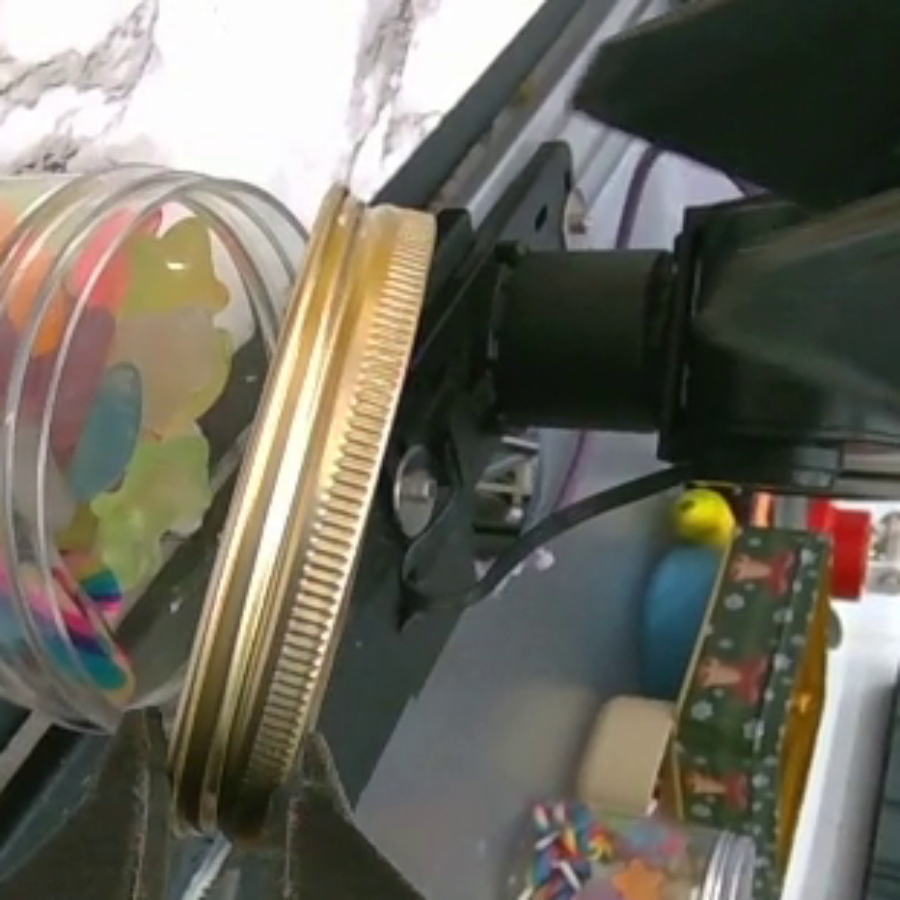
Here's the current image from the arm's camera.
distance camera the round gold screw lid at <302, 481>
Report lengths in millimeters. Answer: 120 mm
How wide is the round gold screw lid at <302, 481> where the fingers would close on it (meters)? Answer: 0.014 m
